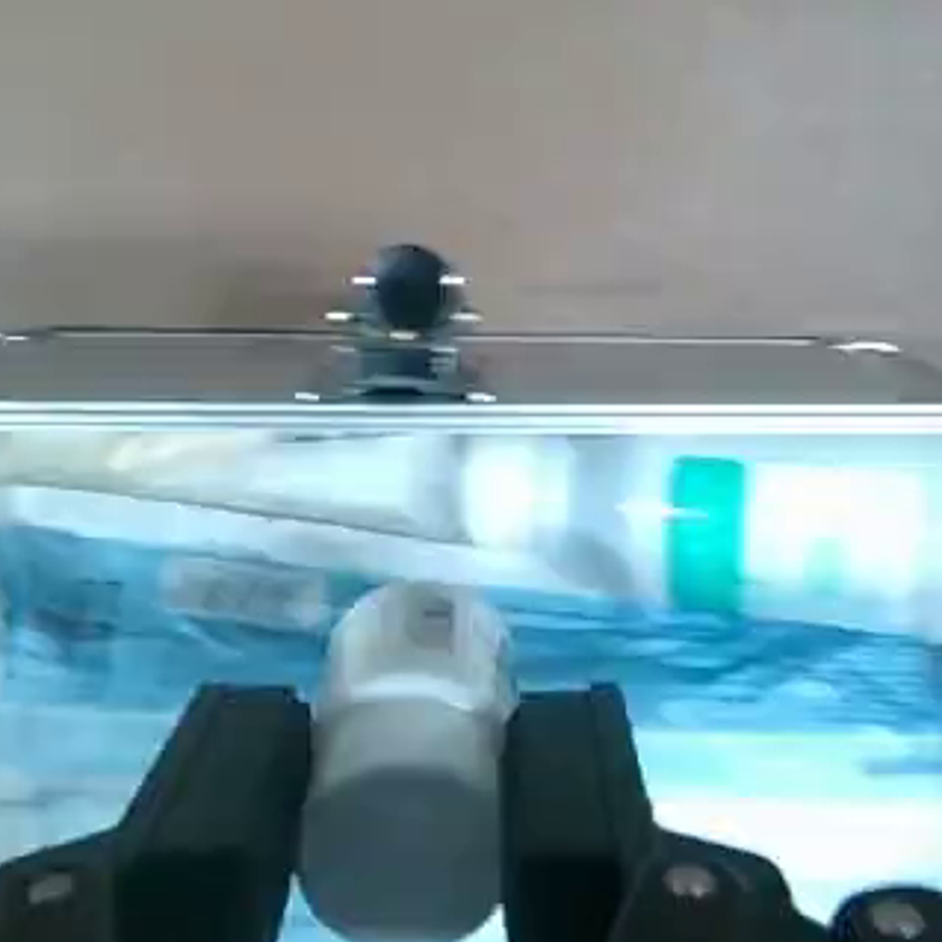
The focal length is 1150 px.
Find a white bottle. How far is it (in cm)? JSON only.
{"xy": [417, 698], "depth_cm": 13.0}
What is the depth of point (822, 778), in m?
0.219
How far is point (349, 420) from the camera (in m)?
0.194
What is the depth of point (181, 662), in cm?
22.6
